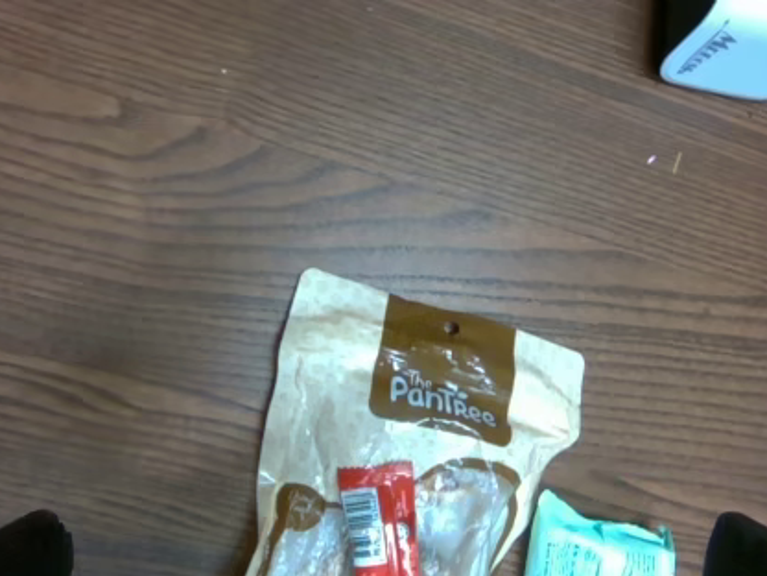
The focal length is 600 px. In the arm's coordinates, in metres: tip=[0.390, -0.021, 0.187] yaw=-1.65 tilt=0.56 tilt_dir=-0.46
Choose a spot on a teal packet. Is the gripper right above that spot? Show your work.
Teal packet: at (601, 564)
Spot straight below the gripper: (287, 433)
Error right in the picture ≈ 0.150 m
Error up in the picture ≈ -0.064 m
Picture right, in the arm's axes = (cos(yaw), sin(yaw)) = (cos(-1.65), sin(-1.65)) = (-0.079, -0.997)
Picture up, in the arm's axes = (-sin(yaw), cos(yaw)) = (0.997, -0.079)
Move = error right × picture right + error up × picture up = 0.150 × (-0.079, -0.997) + (-0.064) × (0.997, -0.079) = (-0.076, -0.144) m
New position = tip + move = (0.390, -0.021) + (-0.076, -0.144) = (0.314, -0.165) m
Distance to move = √((-0.076)² + (-0.144)²) = 0.163 m
Lined up (within 0.02 m)? 0.163 ≥ 0.02, so no
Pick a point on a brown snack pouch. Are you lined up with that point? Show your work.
Brown snack pouch: at (417, 384)
Spot straight below the gripper: (287, 433)
Error right in the picture ≈ 0.057 m
Error up in the picture ≈ 0.022 m
Picture right, in the arm's axes = (cos(yaw), sin(yaw)) = (cos(-1.65), sin(-1.65)) = (-0.079, -0.997)
Picture up, in the arm's axes = (-sin(yaw), cos(yaw)) = (0.997, -0.079)
Move = error right × picture right + error up × picture up = 0.057 × (-0.079, -0.997) + 0.022 × (0.997, -0.079) = (0.017, -0.059) m
New position = tip + move = (0.390, -0.021) + (0.017, -0.059) = (0.407, -0.080) m
Distance to move = √(0.017² + (-0.059)²) = 0.061 m
Lined up (within 0.02 m)? 0.061 ≥ 0.02, so no
